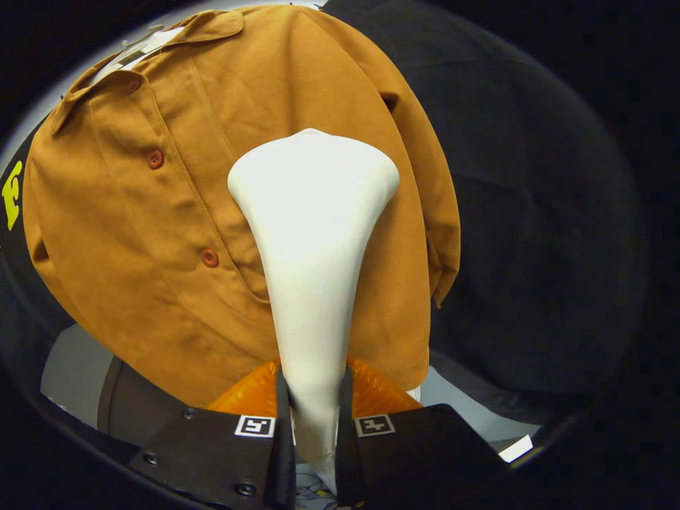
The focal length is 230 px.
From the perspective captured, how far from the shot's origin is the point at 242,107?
120 mm

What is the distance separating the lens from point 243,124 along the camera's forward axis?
0.413ft

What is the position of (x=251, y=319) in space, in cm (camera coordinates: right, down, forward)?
(-7.5, 6.4, 18.1)

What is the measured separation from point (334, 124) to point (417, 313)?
217mm

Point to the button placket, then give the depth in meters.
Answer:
[179, 205], 0.135 meters

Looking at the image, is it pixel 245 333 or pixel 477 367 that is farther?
pixel 477 367

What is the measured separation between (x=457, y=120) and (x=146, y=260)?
658 mm

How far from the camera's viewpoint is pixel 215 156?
0.130 m

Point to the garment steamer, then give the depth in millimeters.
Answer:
(311, 234), 109 millimeters

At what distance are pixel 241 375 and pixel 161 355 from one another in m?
0.093

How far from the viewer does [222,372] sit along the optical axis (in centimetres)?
19.6

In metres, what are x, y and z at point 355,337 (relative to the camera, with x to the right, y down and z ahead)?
(0.017, 0.093, 0.216)

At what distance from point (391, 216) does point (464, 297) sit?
0.629 m

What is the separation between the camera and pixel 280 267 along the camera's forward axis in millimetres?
108

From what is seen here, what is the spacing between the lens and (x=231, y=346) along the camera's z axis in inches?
7.48

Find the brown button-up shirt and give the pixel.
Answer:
[140,234]

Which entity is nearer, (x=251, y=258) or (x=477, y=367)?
(x=251, y=258)

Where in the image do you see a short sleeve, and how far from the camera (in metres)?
[435, 234], 0.253 metres

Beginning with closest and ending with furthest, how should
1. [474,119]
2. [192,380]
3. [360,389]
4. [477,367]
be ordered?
[360,389], [192,380], [474,119], [477,367]

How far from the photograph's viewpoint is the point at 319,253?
108 millimetres

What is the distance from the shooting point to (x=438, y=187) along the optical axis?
0.689 ft
